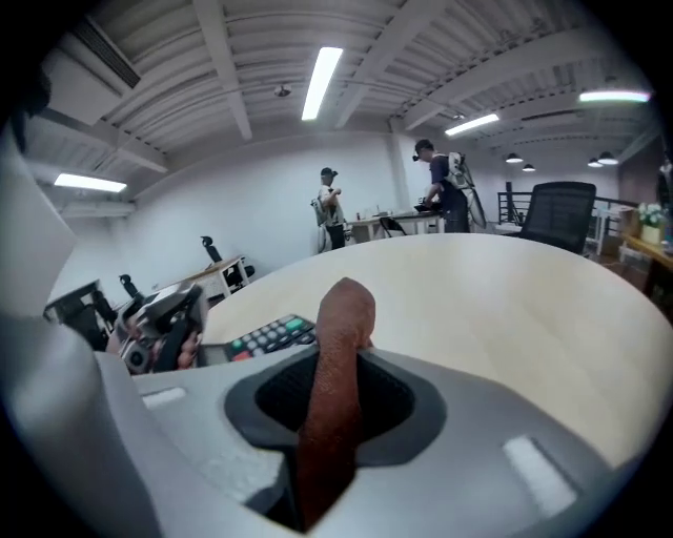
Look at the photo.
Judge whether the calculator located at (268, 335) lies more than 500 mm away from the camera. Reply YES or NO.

NO

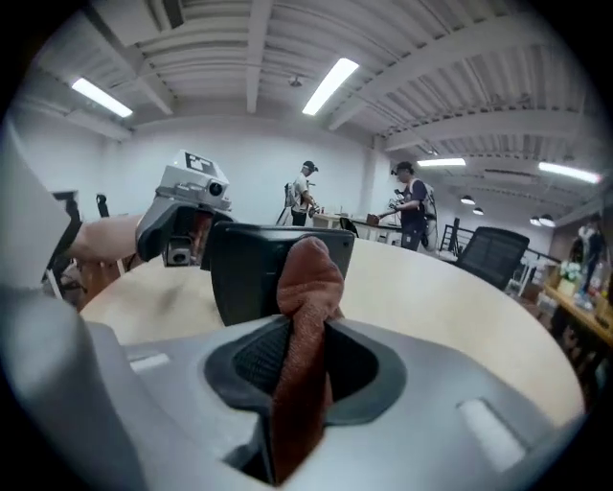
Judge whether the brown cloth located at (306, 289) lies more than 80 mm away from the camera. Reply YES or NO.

YES

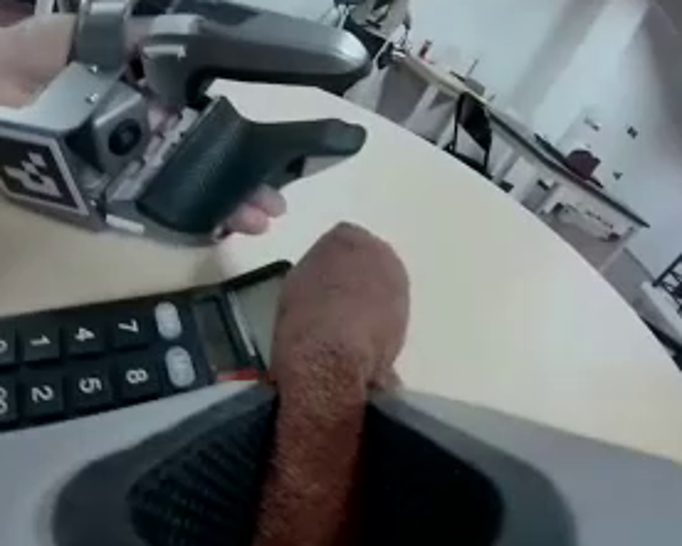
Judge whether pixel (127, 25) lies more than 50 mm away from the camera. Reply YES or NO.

YES

